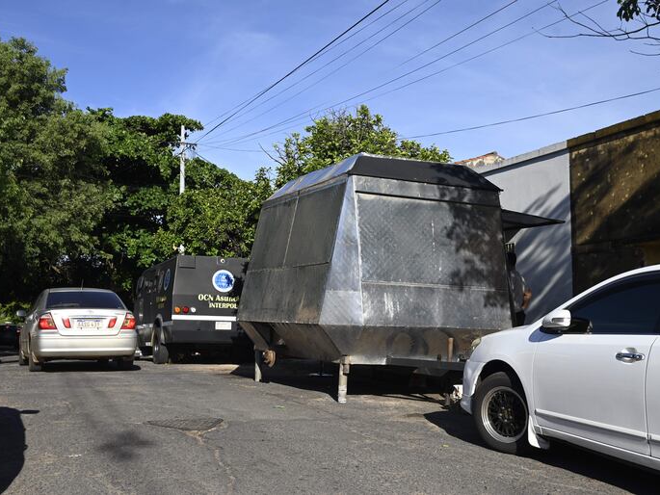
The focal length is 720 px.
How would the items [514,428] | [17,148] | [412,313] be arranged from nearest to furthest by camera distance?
[514,428]
[412,313]
[17,148]

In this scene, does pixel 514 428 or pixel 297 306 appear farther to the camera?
pixel 297 306

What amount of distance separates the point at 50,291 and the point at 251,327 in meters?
4.50

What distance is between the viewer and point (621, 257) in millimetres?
11328

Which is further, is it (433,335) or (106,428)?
(433,335)

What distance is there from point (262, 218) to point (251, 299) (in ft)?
4.56

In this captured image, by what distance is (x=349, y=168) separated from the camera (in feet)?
30.9

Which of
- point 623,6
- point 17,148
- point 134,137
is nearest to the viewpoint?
point 623,6

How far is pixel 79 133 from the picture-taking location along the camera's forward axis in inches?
964

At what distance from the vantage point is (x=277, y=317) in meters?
10.4

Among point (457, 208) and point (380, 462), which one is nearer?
point (380, 462)

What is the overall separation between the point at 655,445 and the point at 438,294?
4.78 m

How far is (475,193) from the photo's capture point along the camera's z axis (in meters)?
9.86

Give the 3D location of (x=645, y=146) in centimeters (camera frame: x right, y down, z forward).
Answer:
(484, -155, 1102)

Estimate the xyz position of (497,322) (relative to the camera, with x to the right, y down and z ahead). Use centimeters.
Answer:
(224, 100, 959)

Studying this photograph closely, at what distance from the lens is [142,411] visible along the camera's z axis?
8031 millimetres

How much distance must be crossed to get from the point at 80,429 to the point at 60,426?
0.33m

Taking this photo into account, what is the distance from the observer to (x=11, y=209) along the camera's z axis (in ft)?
62.2

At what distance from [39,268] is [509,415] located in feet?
93.7

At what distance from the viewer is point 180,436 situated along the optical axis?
6.57m

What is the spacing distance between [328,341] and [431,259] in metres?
1.76

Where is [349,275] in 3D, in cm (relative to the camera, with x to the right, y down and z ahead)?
(24, 36, 909)

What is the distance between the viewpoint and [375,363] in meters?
9.19
